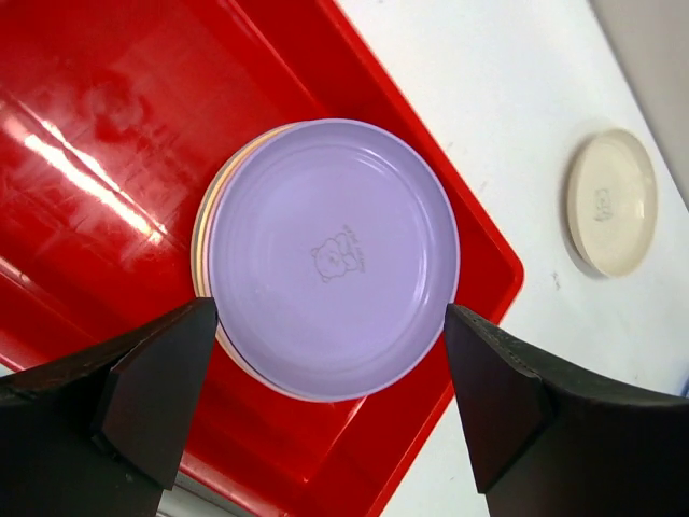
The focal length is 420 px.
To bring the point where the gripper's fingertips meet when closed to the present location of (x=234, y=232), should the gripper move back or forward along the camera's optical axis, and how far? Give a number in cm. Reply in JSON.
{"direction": "forward", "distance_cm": 12.5}

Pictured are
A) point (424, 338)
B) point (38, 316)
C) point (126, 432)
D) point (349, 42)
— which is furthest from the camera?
point (424, 338)

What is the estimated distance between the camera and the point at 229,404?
13.16 inches

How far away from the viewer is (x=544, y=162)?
51.5 centimetres

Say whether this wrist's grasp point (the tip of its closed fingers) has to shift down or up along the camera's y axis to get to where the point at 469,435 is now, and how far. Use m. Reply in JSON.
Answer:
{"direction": "down", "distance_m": 0.032}

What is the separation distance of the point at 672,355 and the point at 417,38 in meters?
0.68

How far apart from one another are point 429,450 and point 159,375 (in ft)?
1.32

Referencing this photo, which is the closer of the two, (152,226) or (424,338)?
(152,226)

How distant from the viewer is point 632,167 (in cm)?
60.5

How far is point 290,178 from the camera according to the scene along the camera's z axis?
29.5 cm

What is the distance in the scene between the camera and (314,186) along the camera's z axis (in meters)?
0.31

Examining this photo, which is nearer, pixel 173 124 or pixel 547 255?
pixel 173 124

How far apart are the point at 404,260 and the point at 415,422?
13.4 centimetres

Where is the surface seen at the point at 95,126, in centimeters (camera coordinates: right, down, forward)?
(-16.7, -9.1, 28.1)

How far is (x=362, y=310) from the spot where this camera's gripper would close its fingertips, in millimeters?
183

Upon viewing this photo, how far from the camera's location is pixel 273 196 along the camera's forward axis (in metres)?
0.29

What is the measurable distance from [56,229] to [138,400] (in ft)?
0.76

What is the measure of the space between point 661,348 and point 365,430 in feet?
1.94

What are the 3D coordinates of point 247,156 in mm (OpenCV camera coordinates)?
(-62, -67, 267)

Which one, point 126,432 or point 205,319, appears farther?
point 205,319

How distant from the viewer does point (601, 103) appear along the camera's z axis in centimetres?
57.1

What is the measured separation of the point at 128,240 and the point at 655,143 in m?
0.76

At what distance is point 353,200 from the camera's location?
322mm

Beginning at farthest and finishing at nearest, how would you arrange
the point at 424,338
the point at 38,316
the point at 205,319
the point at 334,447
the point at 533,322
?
the point at 533,322, the point at 334,447, the point at 424,338, the point at 38,316, the point at 205,319

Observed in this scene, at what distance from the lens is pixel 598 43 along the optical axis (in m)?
0.56

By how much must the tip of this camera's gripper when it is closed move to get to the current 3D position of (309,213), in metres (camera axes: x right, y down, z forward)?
(-0.019, -0.052, 0.157)

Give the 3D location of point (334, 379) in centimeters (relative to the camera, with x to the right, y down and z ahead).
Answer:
(-0.7, 8.4, 30.5)
